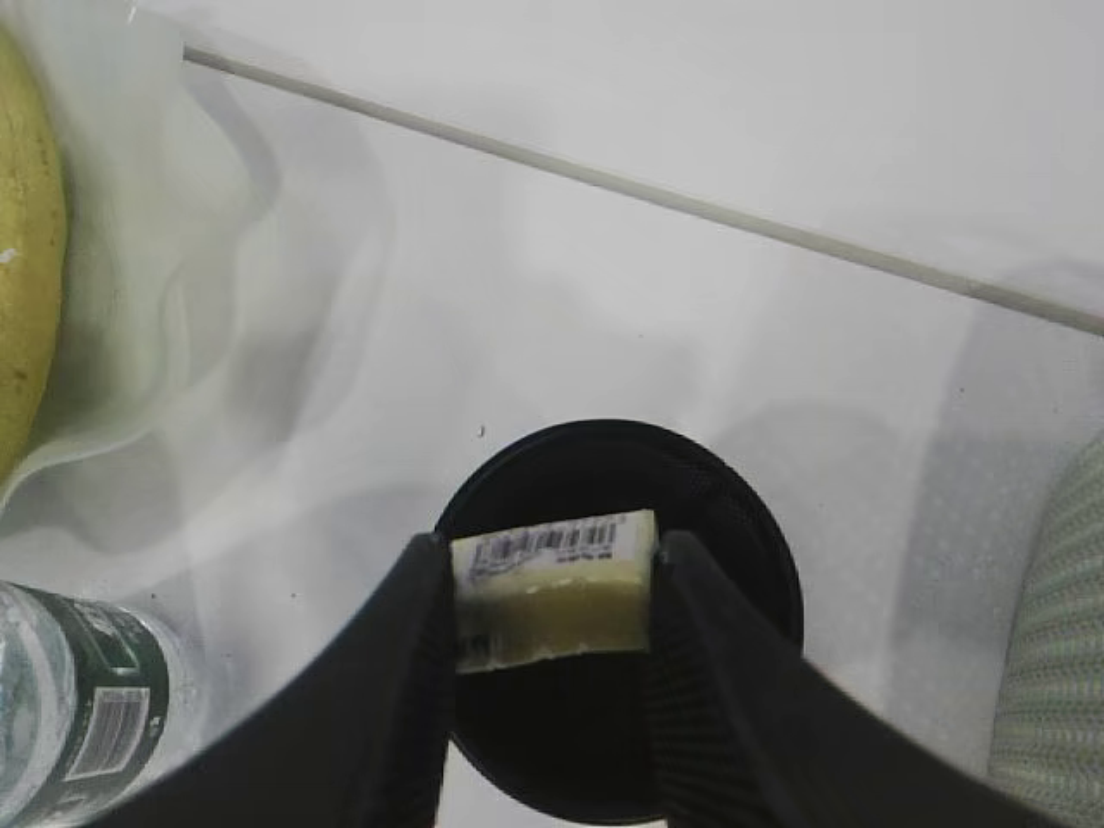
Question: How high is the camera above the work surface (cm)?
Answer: 28.6 cm

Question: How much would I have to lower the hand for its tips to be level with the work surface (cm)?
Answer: 16.4 cm

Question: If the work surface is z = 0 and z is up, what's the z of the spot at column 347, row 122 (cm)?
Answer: 0.0 cm

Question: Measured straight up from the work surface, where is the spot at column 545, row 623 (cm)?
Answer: 16.9 cm

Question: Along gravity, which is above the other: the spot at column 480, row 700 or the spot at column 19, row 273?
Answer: The spot at column 480, row 700

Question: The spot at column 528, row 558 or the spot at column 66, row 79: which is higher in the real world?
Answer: The spot at column 528, row 558

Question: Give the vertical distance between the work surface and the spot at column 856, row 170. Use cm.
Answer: 0.0 cm

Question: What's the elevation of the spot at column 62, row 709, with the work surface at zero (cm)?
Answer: 8.5 cm

